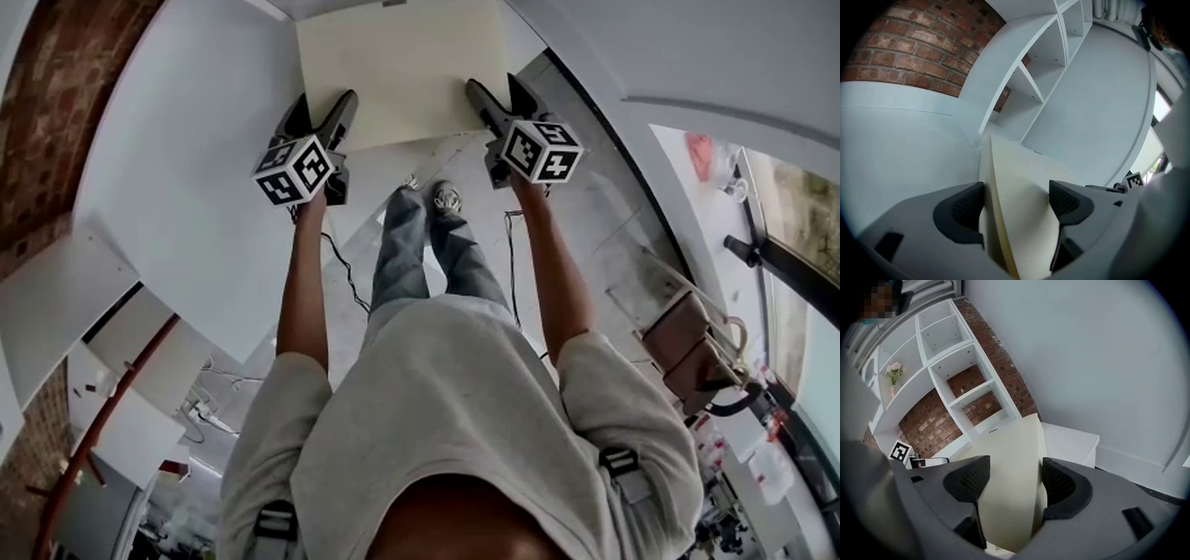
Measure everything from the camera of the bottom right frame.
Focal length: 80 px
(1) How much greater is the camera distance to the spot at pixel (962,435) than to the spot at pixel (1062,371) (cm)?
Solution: Around 14.4 centimeters, I think.
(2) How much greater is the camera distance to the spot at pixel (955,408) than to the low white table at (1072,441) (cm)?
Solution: Around 23.9 centimeters, I think.
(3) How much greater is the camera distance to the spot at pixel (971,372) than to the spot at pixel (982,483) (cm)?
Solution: Around 53.1 centimeters, I think.
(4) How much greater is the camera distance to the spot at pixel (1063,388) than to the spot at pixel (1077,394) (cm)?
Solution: Around 6.6 centimeters, I think.
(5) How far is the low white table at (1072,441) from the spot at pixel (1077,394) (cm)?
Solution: I'd say 38.6 centimeters.
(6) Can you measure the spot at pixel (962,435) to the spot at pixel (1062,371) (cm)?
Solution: Around 80.4 centimeters, point to point.
